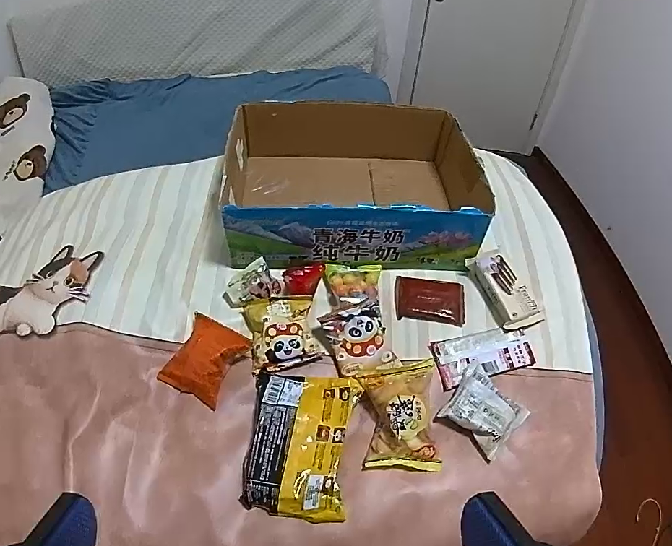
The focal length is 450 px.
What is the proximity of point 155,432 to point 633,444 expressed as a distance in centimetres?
162.2

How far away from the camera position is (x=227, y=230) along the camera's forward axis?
478 millimetres

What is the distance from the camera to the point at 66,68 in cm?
138.1

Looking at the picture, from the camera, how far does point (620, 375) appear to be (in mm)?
1459

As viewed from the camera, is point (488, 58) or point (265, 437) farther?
point (488, 58)

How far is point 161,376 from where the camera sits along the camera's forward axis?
0.428m

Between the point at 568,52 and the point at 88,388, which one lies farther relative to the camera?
the point at 568,52

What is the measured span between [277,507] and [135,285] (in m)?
0.301

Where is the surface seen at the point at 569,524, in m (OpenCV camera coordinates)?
(0.278, 0.264, 0.393)

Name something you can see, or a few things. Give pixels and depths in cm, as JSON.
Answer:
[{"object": "large yellow-black bag", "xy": [300, 449], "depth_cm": 40.0}, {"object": "empty cardboard box", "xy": [351, 240], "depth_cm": 49.8}, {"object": "orange bag", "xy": [203, 360], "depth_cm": 44.3}, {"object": "pink blanket", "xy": [102, 453], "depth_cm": 37.8}, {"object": "yellow bun packet", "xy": [402, 417], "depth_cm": 41.3}, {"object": "biscuit box", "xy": [504, 290], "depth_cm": 51.2}]

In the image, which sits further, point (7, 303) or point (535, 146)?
point (535, 146)

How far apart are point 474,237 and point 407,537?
0.334 metres

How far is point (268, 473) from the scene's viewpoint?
38.6 cm

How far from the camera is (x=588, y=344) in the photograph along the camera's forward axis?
0.478 metres

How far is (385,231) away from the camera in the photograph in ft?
1.602

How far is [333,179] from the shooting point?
0.620 meters

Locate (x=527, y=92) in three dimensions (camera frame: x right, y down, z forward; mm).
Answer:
(1028, -1007, 2088)

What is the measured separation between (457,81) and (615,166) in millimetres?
860
